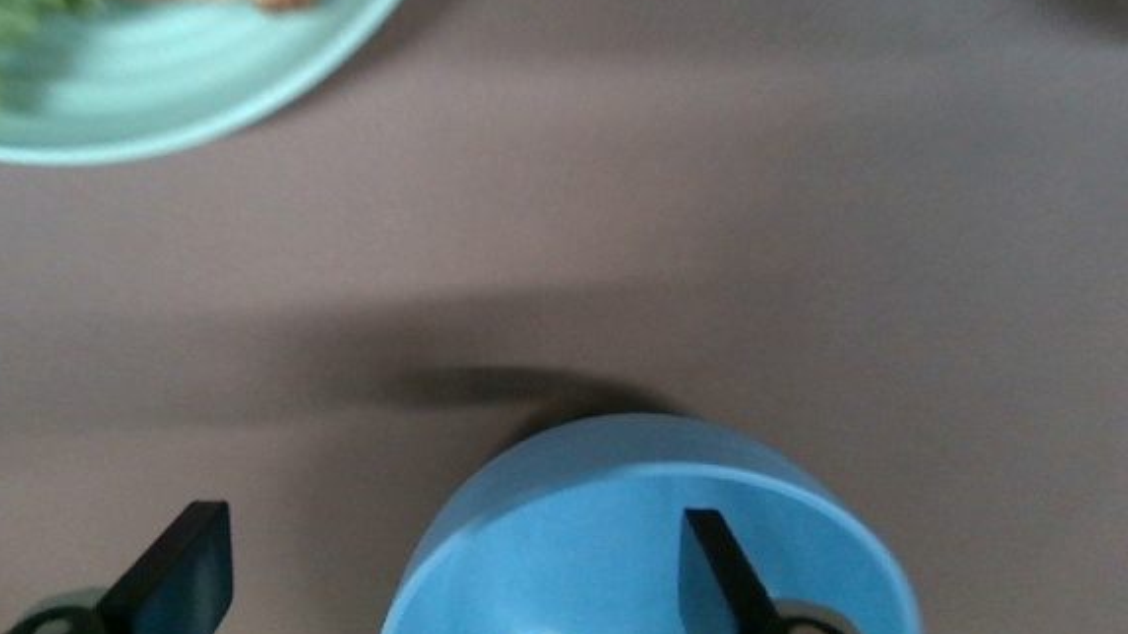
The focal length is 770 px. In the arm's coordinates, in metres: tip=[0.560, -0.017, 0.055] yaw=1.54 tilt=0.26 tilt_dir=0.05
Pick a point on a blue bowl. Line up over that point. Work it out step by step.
Blue bowl: pixel (534, 615)
Going straight down, the gripper lands at: (457, 530)
Offset right in the picture ≈ 0.020 m
Offset up in the picture ≈ -0.077 m
Picture right, in the arm's axes = (cos(yaw), sin(yaw)) = (cos(1.54), sin(1.54)) = (0.031, 1.000)
Picture up, in the arm's axes = (-sin(yaw), cos(yaw)) = (-1.000, 0.031)
Move = offset right * picture right + offset up * picture up = 0.020 * (0.031, 1.000) + (-0.077) * (-1.000, 0.031) = (0.078, 0.018) m
New position = tip + move = (0.560, -0.017) + (0.078, 0.018) = (0.638, 0.001) m
Length of the move = sqrt(0.078^2 + 0.018^2) = 0.080 m
Lined up already (within 0.02 m)? 0.080 >= 0.02, so no
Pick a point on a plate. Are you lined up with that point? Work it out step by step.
Plate: pixel (128, 79)
Going straight down, the gripper lands at: (457, 530)
Offset right in the picture ≈ -0.073 m
Offset up in the picture ≈ 0.096 m
Picture right, in the arm's axes = (cos(yaw), sin(yaw)) = (cos(1.54), sin(1.54)) = (0.031, 1.000)
Picture up, in the arm's axes = (-sin(yaw), cos(yaw)) = (-1.000, 0.031)
Move = offset right * picture right + offset up * picture up = -0.073 * (0.031, 1.000) + 0.096 * (-1.000, 0.031) = (-0.098, -0.070) m
New position = tip + move = (0.560, -0.017) + (-0.098, -0.070) = (0.462, -0.087) m
Length of the move = sqrt((-0.098)^2 + (-0.070)^2) = 0.120 m
Lined up (within 0.02 m)? 0.120 >= 0.02, so no
